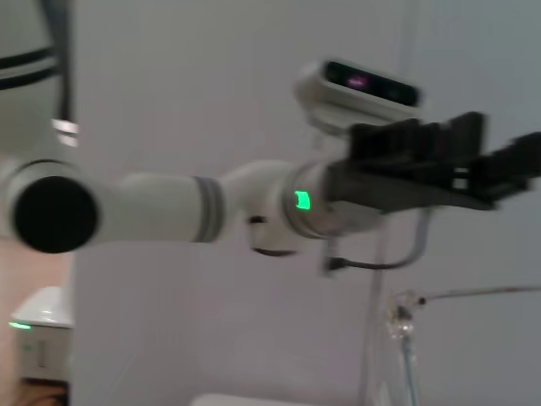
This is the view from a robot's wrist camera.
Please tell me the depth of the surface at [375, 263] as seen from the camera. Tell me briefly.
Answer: About 0.773 m from the camera.
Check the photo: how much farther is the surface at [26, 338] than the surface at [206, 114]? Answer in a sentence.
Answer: The surface at [26, 338] is 1.302 m farther back.
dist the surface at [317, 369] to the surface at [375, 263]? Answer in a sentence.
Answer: It's about 0.163 m.
